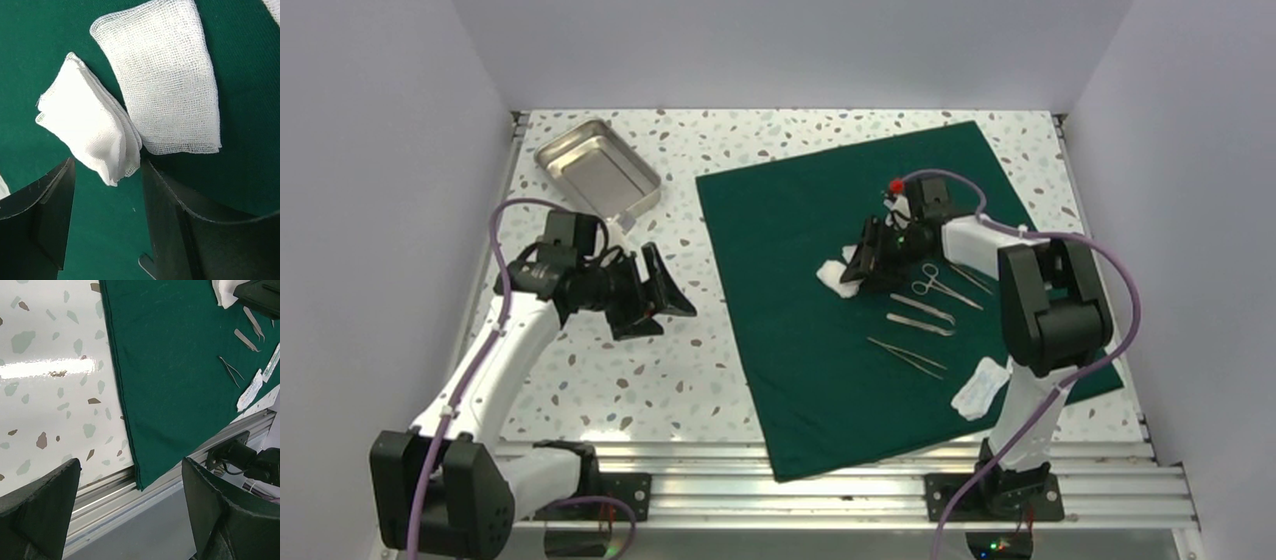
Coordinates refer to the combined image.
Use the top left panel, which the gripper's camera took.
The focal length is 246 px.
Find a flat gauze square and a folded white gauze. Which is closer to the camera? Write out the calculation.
Flat gauze square: at (167, 81), depth: about 10.9 cm
Folded white gauze: at (87, 127), depth: about 13.5 cm
Depths: 10.9 < 13.5
Closer: flat gauze square
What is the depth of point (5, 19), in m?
0.166
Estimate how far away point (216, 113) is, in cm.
10.1
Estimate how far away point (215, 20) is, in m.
0.089
